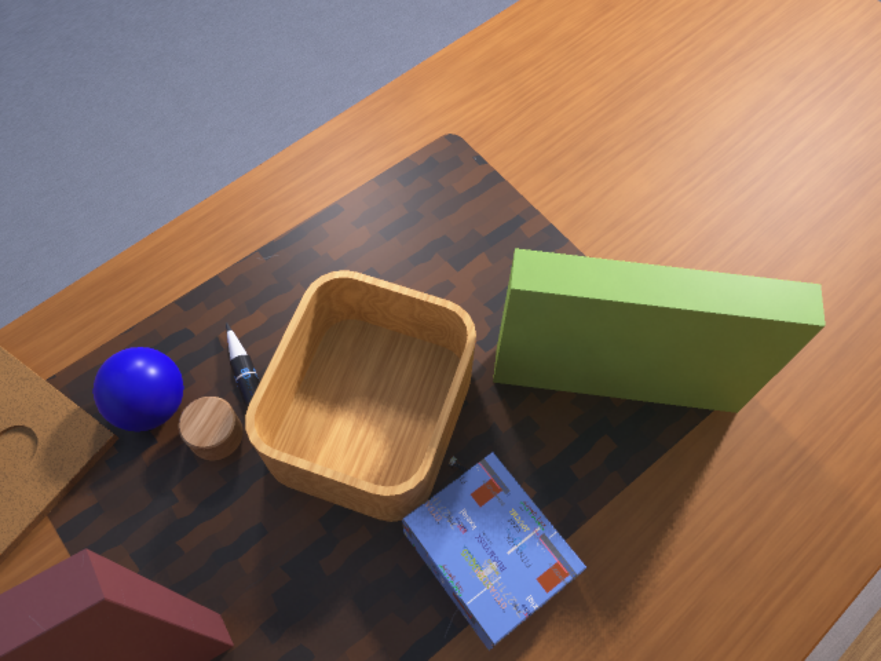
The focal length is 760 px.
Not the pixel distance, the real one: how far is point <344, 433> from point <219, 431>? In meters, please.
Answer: 0.083
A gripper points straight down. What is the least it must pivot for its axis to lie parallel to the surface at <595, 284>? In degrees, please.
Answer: 90
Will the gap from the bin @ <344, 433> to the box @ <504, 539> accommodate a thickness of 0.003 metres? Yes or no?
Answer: Yes.
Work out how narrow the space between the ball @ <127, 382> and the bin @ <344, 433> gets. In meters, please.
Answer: 0.060
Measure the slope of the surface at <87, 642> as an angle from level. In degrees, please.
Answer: 90
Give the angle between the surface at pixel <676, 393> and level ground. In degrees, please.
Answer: 90
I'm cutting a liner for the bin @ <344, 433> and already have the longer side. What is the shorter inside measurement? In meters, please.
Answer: 0.108
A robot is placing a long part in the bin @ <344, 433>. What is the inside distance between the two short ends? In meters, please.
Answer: 0.127
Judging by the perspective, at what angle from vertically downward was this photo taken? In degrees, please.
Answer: 27
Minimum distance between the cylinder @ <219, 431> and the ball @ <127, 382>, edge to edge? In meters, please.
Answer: 0.006
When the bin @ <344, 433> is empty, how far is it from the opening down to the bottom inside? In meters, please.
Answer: 0.061
